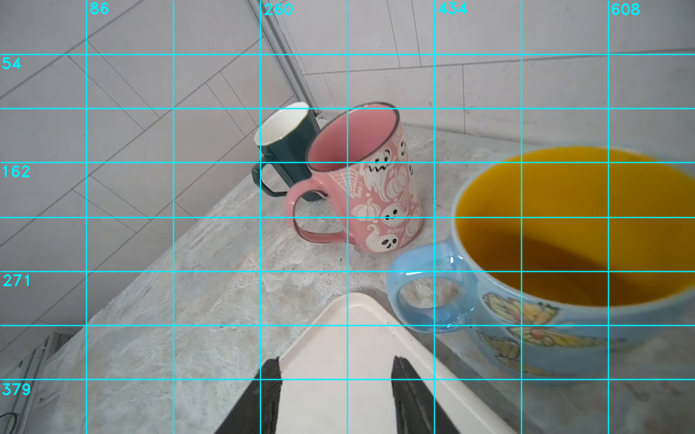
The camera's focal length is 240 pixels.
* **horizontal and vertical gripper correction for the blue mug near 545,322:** 8 centimetres right, then 2 centimetres up.
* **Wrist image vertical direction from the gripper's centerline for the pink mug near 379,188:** Up.
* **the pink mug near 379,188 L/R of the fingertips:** Right.
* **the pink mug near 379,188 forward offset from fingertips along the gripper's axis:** 13 centimetres.
